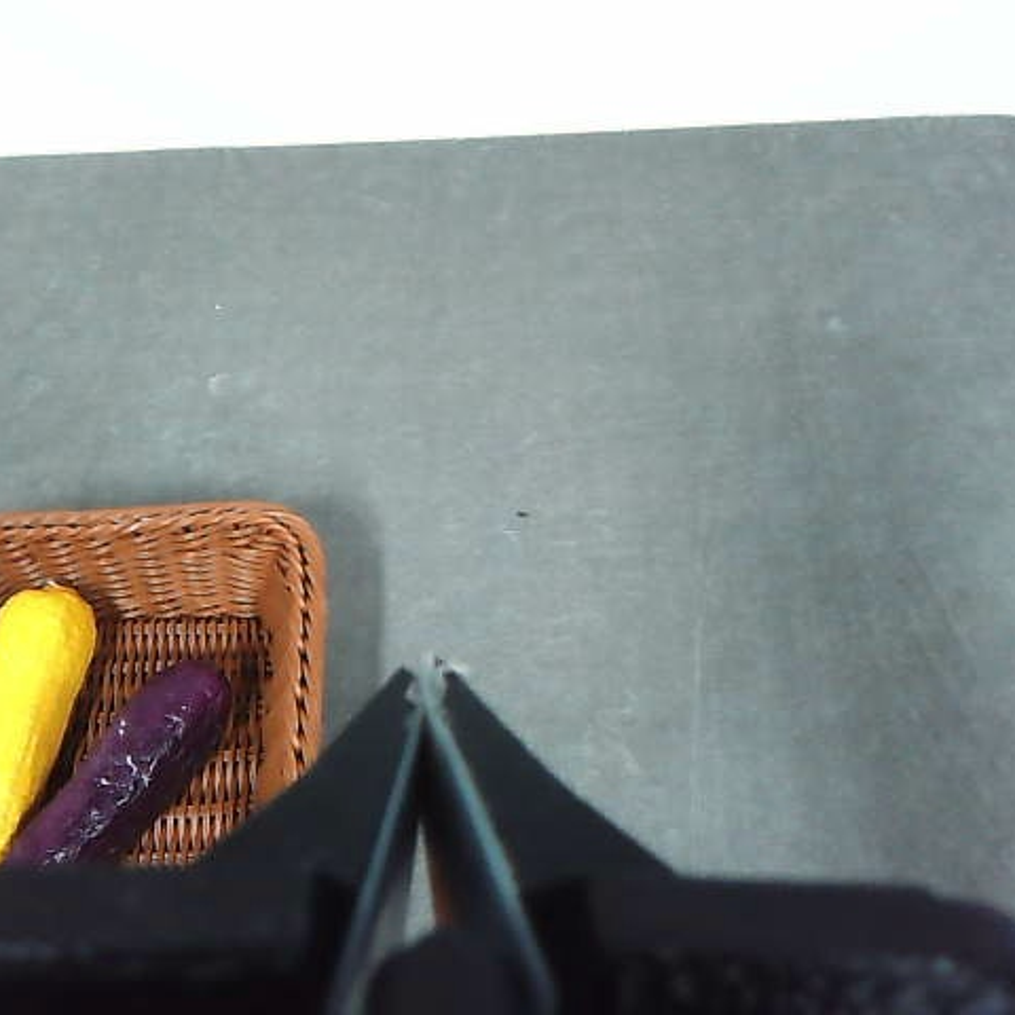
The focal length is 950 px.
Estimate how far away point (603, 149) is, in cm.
62.5
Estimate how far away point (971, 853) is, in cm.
41.2
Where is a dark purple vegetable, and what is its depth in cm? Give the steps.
Pixel: (134, 764)
Endpoints: (94, 749), (162, 810)
Apparent span = √((162 - 94)² + (810 - 749)²) = 91 px
Actual span ≈ 3.7 cm
Distance = focal length · actual span / apparent span = 950 · 3.7 / 91 = 38.6 cm
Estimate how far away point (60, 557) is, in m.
0.432
